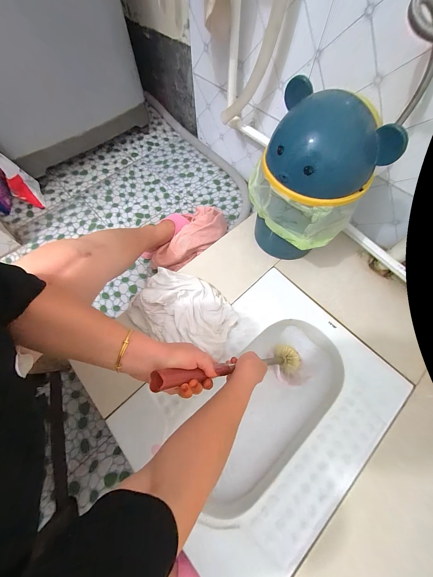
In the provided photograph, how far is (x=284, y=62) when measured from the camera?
1.828ft

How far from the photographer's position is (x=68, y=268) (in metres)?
0.34

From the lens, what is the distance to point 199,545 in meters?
0.40

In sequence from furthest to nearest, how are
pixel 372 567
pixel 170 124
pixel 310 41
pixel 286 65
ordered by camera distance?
1. pixel 170 124
2. pixel 286 65
3. pixel 310 41
4. pixel 372 567

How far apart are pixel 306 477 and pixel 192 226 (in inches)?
28.19

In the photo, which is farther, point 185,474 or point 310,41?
point 310,41

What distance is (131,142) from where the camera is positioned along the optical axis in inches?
38.16

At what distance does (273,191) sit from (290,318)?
0.32 m

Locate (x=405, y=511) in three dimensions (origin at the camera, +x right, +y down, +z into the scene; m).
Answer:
(0.378, 0.447, 0.427)

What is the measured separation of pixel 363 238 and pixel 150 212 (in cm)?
73.0

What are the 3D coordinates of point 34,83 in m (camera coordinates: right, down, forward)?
(-0.598, -0.674, 0.700)

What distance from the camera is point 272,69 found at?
1.827 ft

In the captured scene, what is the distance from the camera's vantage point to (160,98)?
1.00m

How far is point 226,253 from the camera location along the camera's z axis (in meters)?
0.65

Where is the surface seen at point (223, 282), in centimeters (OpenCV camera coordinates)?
(2.1, -1.9, 62.7)

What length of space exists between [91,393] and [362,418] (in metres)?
0.62

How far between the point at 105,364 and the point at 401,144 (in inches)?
21.76

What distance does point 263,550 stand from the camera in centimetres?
38.7

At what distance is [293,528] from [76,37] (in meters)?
1.30

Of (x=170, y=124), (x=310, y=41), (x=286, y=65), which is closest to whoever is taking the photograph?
(x=310, y=41)

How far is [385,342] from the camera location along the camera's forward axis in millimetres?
544

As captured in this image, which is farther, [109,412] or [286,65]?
[286,65]

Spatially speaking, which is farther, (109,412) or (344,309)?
(344,309)
